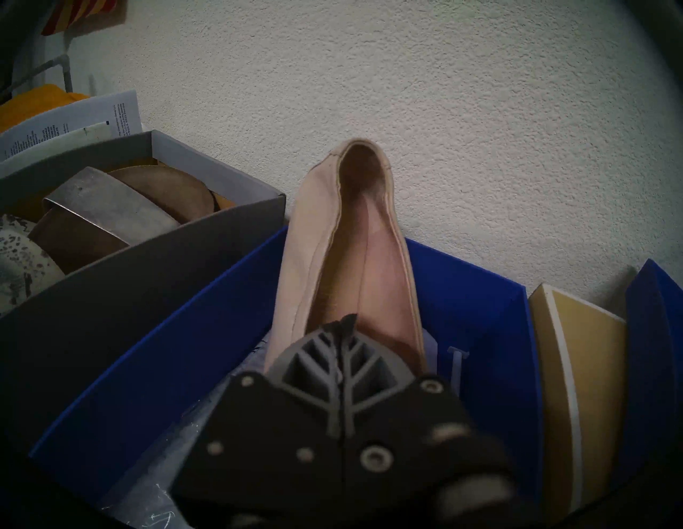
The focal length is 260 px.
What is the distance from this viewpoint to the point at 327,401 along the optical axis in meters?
0.08

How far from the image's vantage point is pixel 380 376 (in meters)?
0.09

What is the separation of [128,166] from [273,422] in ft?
0.86

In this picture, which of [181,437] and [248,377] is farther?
[181,437]

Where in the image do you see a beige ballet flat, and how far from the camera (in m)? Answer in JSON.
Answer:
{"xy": [314, 259], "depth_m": 0.124}

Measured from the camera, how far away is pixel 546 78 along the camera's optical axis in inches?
5.26

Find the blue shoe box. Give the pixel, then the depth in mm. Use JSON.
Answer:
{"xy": [476, 295], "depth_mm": 177}

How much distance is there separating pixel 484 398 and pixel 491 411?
0.01 m

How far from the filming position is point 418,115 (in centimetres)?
18.7

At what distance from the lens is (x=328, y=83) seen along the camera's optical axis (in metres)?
0.20

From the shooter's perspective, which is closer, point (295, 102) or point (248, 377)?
point (248, 377)

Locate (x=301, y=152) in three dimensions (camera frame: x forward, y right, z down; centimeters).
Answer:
(24.9, -3.5, -10.4)

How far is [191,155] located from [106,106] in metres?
0.11

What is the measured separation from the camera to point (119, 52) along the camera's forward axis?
0.874ft

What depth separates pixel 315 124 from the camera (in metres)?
0.23

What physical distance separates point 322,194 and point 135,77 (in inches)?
14.43

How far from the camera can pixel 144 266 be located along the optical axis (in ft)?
0.35

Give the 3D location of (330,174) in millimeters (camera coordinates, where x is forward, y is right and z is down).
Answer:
(129, -4, -42)

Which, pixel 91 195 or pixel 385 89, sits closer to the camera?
pixel 91 195
